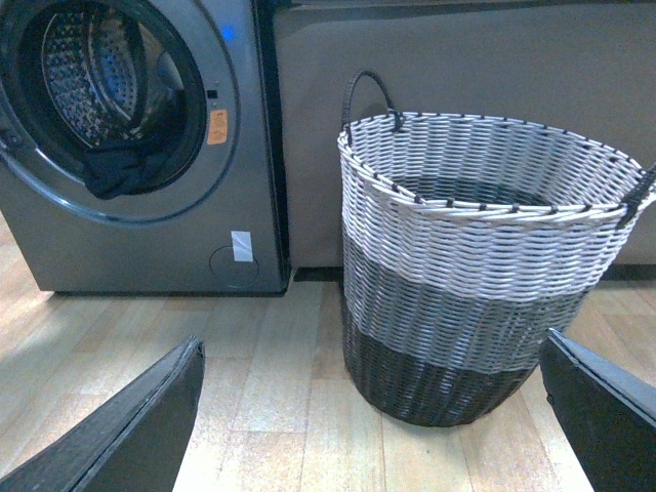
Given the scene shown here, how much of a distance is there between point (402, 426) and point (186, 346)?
0.688 m

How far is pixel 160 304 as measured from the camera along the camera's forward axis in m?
0.987

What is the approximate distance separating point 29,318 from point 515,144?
3.643 feet

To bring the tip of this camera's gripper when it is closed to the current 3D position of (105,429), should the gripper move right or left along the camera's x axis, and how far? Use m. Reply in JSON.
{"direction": "left", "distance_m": 0.046}

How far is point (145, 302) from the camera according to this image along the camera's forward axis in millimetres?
990

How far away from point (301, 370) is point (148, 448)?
77.1 centimetres

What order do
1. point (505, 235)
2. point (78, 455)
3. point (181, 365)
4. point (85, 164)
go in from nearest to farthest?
1. point (78, 455)
2. point (181, 365)
3. point (505, 235)
4. point (85, 164)

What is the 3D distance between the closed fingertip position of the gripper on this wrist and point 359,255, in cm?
49.2

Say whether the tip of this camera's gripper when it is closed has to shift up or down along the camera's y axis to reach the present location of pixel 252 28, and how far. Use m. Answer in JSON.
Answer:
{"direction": "up", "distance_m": 0.394}

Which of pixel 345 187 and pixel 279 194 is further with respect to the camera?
pixel 279 194

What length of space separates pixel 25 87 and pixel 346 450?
2.918ft

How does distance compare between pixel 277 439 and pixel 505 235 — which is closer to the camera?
pixel 505 235

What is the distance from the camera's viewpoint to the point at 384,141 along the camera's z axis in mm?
743

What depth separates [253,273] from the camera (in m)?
0.871

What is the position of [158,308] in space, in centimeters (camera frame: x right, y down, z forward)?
(-40.9, 13.7, 97.8)

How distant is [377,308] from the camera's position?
0.603 metres

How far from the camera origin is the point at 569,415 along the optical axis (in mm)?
86

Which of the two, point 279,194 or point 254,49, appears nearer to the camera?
point 254,49

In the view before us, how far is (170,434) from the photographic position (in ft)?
0.274

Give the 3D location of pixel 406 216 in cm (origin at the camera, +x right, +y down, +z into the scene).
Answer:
(9.5, -4.1, 49.6)

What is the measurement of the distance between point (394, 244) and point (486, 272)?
0.384ft

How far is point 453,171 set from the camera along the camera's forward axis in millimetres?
763

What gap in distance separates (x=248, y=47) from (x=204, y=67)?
0.091 metres

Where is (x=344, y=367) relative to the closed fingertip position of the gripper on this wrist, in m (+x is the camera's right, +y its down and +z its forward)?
(0.025, 0.211, 0.716)

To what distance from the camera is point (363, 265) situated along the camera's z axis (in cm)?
58.9

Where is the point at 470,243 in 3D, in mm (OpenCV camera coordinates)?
(168, -9, 480)

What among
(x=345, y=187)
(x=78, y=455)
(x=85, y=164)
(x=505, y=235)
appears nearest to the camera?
(x=78, y=455)
